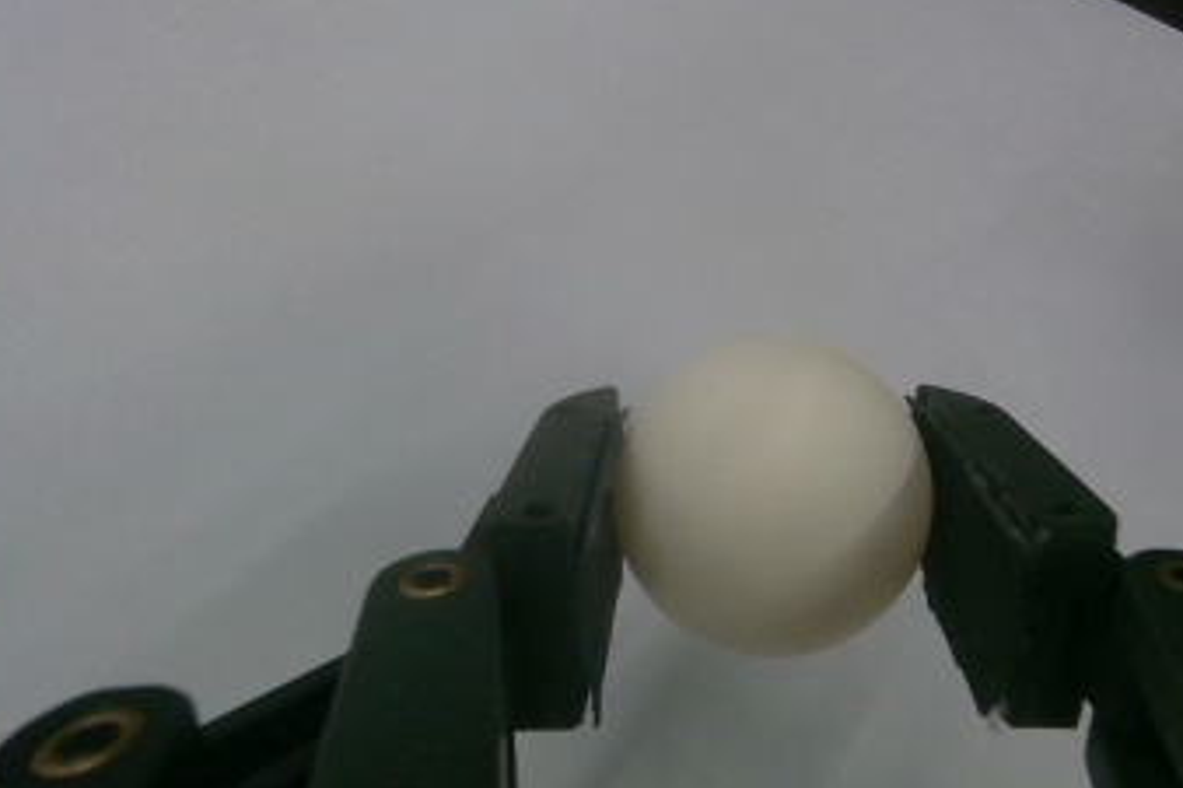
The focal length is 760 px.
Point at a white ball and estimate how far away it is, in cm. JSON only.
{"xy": [771, 485], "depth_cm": 7.0}
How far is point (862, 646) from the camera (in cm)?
15.1
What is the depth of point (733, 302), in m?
0.196
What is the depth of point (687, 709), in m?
0.138
